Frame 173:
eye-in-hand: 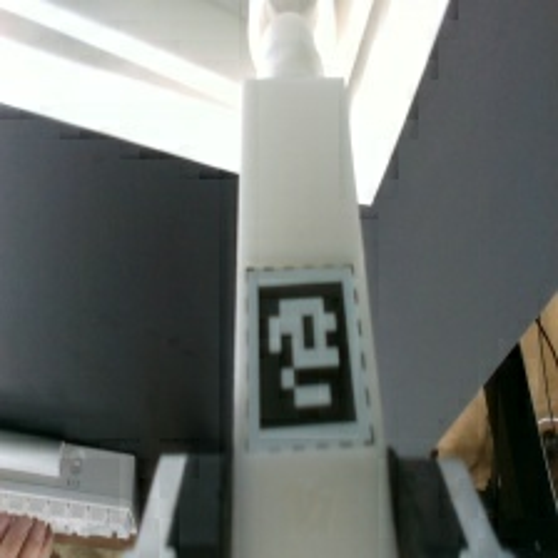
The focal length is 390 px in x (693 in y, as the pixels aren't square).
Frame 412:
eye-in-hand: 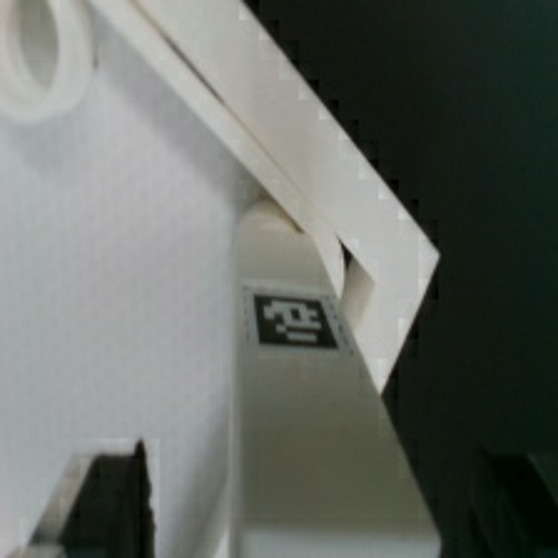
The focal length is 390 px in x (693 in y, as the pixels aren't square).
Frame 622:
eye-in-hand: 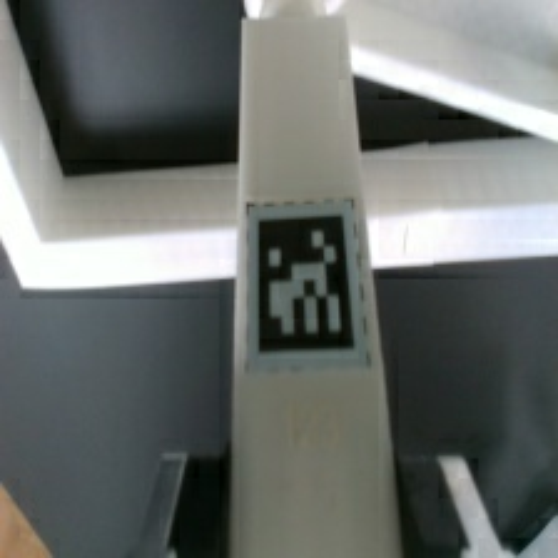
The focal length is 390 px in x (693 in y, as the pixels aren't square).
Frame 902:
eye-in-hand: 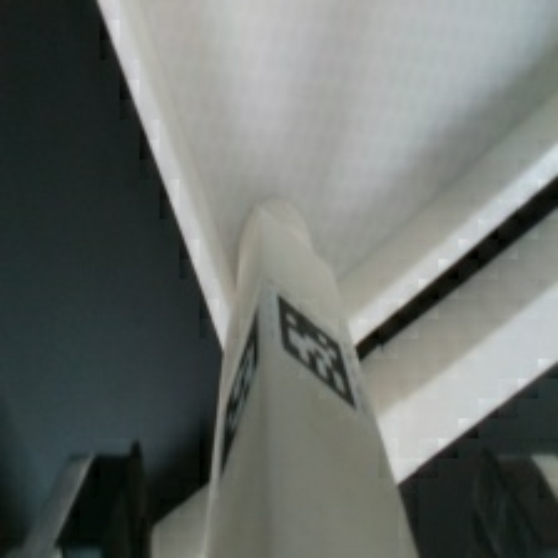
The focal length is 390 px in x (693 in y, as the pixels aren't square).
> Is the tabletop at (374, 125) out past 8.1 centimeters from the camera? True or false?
true
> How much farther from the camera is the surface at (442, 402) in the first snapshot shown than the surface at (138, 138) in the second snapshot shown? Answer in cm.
18.3
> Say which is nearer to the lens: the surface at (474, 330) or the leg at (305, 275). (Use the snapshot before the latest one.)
leg at (305, 275)
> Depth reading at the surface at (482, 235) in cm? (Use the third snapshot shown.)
19.7
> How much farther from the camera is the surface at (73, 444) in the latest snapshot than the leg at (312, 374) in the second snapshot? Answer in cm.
9.8
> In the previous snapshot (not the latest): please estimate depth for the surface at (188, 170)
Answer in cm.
22.0
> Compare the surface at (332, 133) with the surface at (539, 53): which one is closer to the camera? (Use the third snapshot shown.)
surface at (332, 133)
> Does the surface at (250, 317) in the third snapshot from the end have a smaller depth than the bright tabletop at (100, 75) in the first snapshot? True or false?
true
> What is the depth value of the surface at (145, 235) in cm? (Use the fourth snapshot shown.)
17.4
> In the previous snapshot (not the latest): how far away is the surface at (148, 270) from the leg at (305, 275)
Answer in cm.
15.0
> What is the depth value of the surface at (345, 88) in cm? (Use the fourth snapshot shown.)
16.6
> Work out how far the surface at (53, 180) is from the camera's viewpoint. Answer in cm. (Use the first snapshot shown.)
22.5
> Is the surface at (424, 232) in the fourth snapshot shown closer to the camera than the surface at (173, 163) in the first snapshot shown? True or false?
true
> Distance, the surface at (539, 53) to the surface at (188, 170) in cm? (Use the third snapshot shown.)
17.9
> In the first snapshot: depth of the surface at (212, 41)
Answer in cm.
15.5
